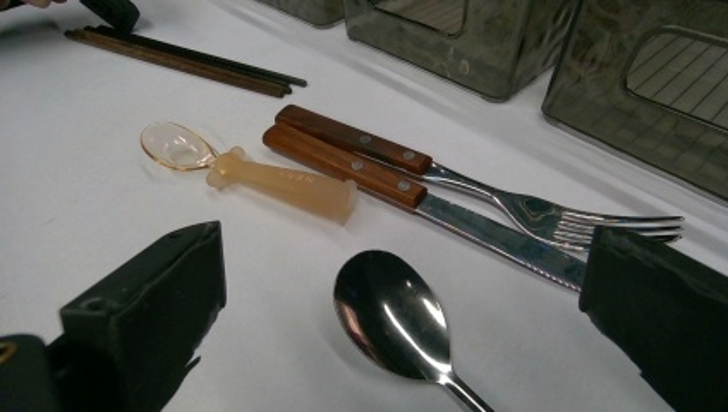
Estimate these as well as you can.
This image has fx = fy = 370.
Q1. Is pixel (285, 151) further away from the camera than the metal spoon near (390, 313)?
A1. Yes.

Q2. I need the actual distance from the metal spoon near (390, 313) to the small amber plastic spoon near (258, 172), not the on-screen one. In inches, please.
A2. 4.0 in.

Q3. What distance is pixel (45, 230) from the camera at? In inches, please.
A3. 7.4 in.

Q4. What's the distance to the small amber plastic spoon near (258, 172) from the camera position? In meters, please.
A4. 0.188 m.

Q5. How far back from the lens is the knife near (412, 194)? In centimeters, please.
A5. 17.3 cm.

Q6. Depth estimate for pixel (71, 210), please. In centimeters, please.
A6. 19.6 cm.

